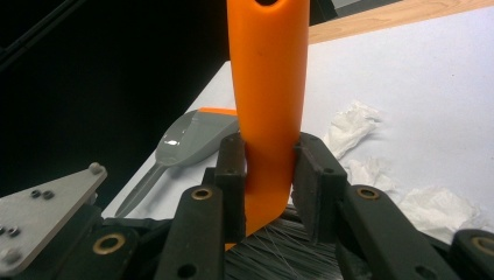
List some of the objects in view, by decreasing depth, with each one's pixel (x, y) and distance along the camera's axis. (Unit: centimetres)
crumpled white tissue: [347, 128], 26.3 cm
crumpled white tissue: [371, 172], 22.4 cm
crumpled white tissue: [437, 212], 17.1 cm

